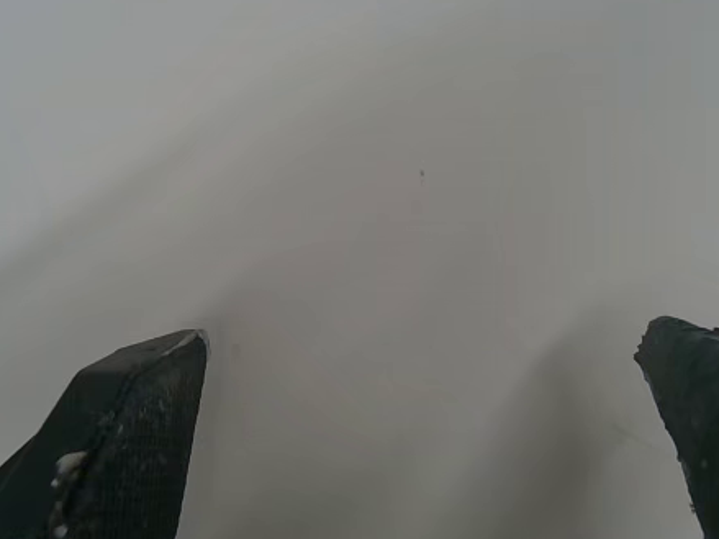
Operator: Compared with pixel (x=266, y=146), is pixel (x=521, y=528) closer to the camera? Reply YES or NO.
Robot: YES
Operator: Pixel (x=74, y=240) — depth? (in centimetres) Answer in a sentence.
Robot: Pixel (x=74, y=240) sits about 11.9 cm away.
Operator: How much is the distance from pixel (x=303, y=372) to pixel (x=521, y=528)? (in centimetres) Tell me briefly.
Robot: 4.6 cm or so.
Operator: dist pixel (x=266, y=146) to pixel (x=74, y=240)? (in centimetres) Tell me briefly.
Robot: ~4.0 cm
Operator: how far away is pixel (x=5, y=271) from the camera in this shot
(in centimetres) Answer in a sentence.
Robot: It's 11.6 cm away.
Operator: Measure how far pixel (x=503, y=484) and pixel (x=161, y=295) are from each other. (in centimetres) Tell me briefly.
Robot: Around 6.9 cm.
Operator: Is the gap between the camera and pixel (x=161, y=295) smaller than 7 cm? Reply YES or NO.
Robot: NO
